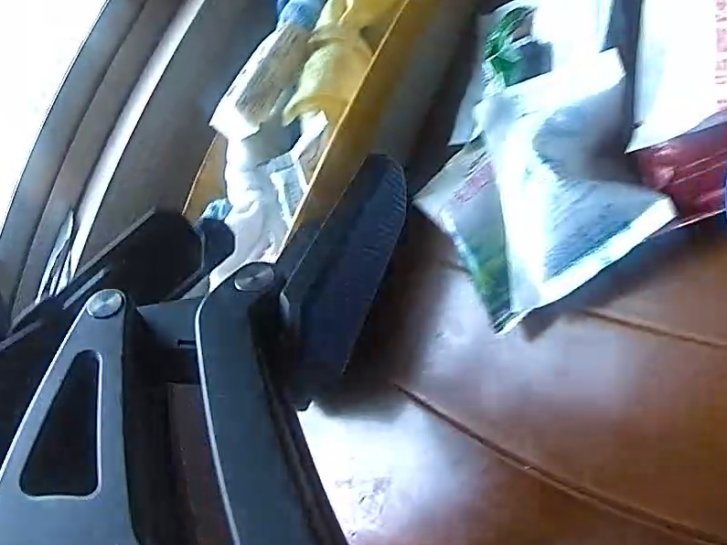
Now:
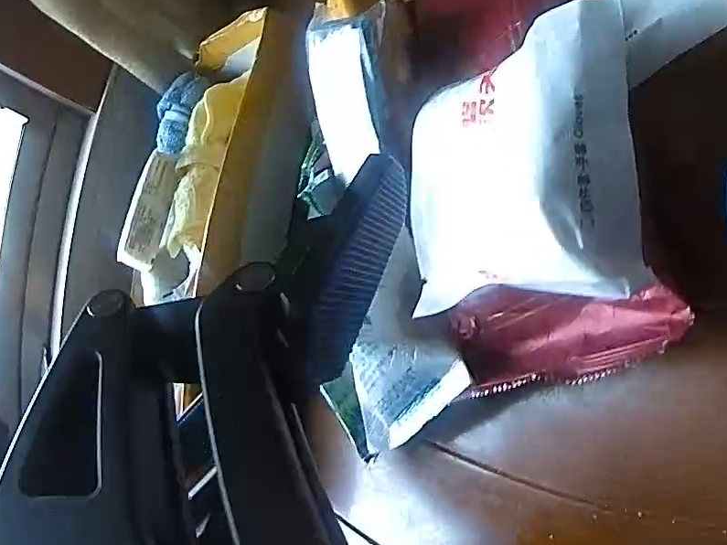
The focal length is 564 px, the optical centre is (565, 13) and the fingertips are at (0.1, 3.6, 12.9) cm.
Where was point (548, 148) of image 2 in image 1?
out of view
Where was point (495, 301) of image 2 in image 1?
[719, 137]
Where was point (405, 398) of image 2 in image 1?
[583, 244]
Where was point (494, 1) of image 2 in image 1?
out of view
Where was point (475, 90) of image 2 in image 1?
out of view
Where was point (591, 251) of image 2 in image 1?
out of view
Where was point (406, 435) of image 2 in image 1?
[569, 287]
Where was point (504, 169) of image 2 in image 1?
out of view
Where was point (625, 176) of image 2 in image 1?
out of view
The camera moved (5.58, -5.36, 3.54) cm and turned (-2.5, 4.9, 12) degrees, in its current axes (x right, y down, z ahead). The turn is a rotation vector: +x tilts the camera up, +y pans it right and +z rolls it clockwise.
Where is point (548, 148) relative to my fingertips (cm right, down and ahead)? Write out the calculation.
Match in image 1: out of view, so can't triangulate
Depth by eye ≈ 12.0 cm
Right of the camera = (x - centre x) · depth / focal length = (548 - 565) · 12.0 / 564 = -0.4 cm
Down from the camera = (y - centre y) · depth / focal length = (148 - 13) · 12.0 / 564 = 2.9 cm
Offset = (right, down, depth) - fingertips = (-0.4, 2.9, 12.0) - (0.1, 3.6, 12.9) = (-0.5, -0.7, -0.9) cm
Would closing now pinch that exact spot? yes
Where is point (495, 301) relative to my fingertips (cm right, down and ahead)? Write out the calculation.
Match in image 1: (719, 137)
Lens distortion: too large to triangulate
Depth by eye ≈ 13.4 cm
Right of the camera ≈ -1.9 cm
Down from the camera ≈ 7.6 cm
Offset = (right, down, depth) - fingertips = (-1.9, 7.6, 13.4) - (0.1, 3.6, 12.9) = (-2.0, 4.0, 0.5) cm
Would closing now pinch that exact spot? no
